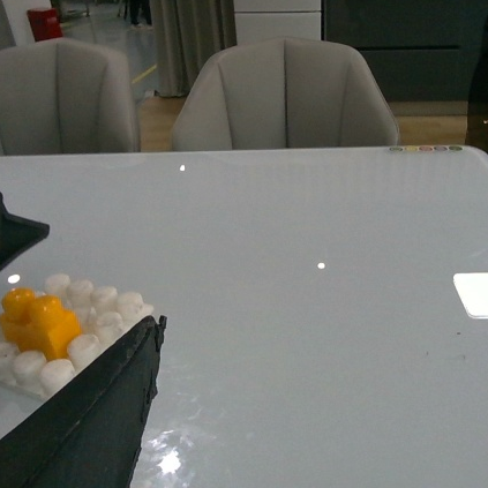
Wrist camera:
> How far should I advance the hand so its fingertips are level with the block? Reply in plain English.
The fingertips would come level with the block after a forward move of 21.8 centimeters.
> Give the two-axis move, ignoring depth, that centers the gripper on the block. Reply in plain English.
In the plane normal to the approach direction, the tool must move to align with the block by 23.0 centimeters to the left and 20.5 centimeters down.
